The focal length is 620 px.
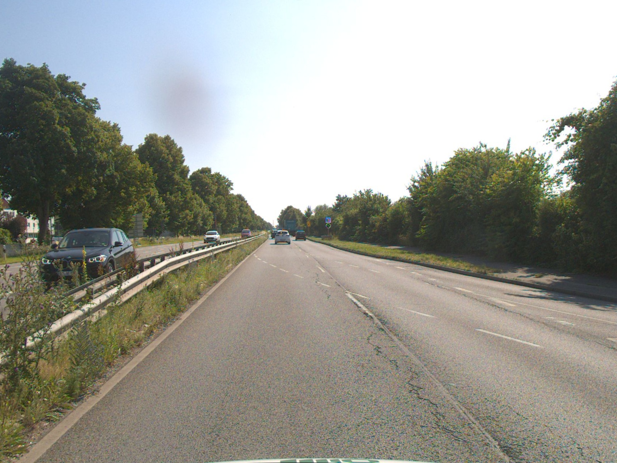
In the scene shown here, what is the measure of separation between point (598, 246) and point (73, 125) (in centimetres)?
5119

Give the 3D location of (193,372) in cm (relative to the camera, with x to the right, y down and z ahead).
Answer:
(-124, 144, 668)

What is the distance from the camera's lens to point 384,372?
6838 millimetres

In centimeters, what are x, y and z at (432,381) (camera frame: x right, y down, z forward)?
(128, 147, 647)

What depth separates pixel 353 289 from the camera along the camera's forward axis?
53.9ft

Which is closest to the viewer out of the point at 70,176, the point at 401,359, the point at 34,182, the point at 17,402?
the point at 17,402

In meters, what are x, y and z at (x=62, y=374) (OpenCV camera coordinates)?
(-2.19, 1.22, 5.51)

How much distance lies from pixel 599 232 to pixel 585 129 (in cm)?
342

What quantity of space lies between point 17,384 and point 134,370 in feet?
6.02

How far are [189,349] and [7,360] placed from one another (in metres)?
3.03

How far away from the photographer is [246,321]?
10445 millimetres

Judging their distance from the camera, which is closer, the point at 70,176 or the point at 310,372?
the point at 310,372

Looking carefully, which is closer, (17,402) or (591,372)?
(17,402)

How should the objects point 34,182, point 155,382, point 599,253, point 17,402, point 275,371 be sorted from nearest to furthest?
point 17,402 → point 155,382 → point 275,371 → point 599,253 → point 34,182

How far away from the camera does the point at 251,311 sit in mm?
11724

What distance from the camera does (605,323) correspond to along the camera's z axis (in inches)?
453

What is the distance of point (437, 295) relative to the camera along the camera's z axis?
15681mm

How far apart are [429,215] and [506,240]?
1360cm

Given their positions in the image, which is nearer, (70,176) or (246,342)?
(246,342)

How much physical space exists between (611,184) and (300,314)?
1365 centimetres

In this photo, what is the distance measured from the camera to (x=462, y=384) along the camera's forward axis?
6418 mm

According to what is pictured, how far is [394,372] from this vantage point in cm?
685

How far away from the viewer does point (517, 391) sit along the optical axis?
623cm
